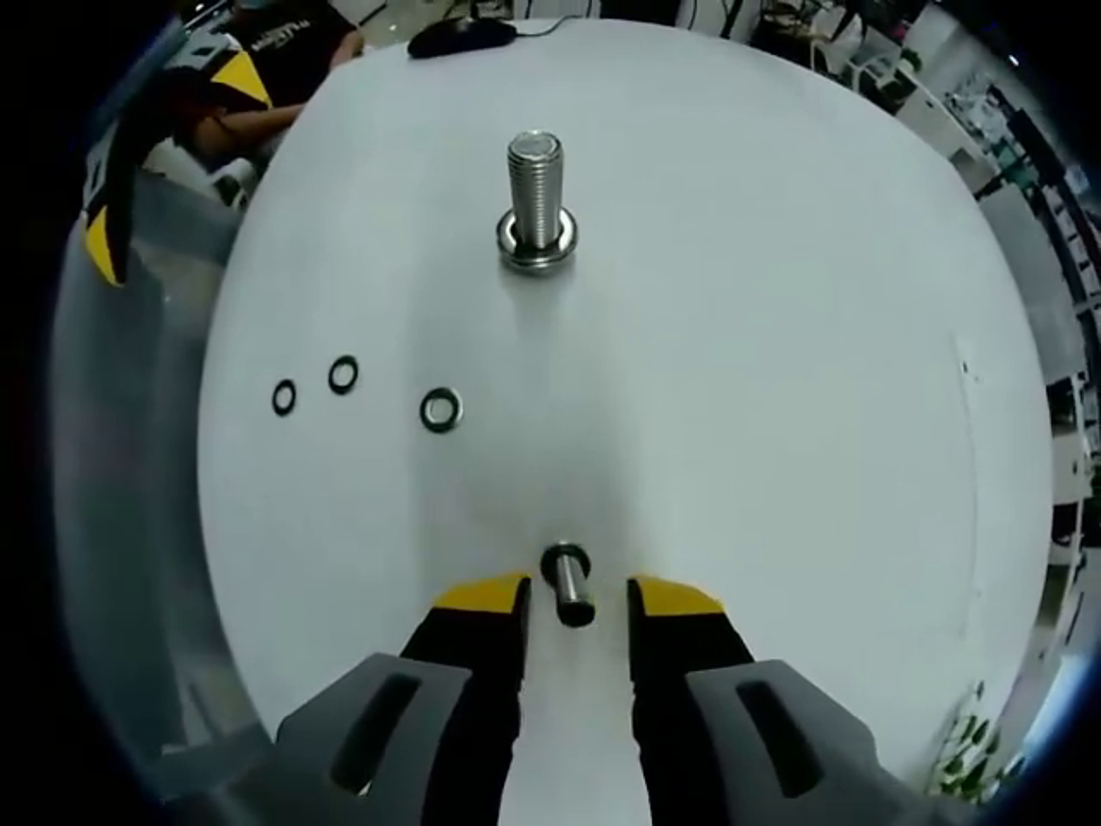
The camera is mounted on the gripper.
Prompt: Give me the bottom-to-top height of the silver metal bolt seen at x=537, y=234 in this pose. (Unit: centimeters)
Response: Roughly 6.7 centimeters

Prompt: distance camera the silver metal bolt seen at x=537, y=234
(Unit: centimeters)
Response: Roughly 13.7 centimeters

